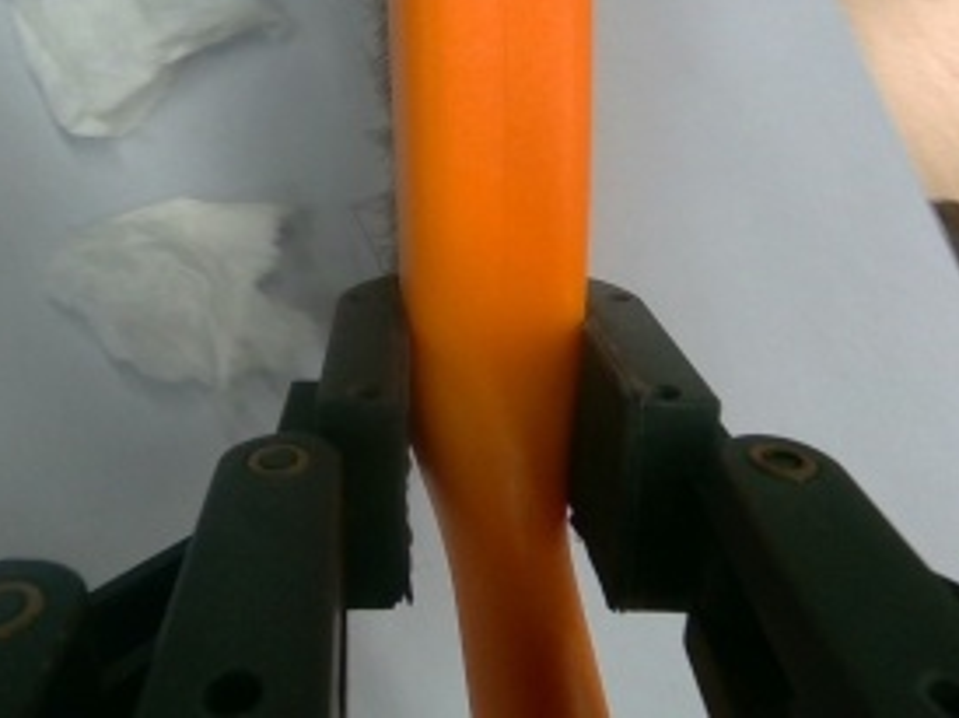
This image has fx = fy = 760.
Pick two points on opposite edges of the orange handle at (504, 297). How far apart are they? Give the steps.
True size ≈ 2.1 cm
Opposite edges: (406, 299), (581, 296)
Size in pixels = √((581 − 406)² + (299 − 296)²) = 175 px
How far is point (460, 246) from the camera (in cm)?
8.6
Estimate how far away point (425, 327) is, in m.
0.091
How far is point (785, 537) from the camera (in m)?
0.061
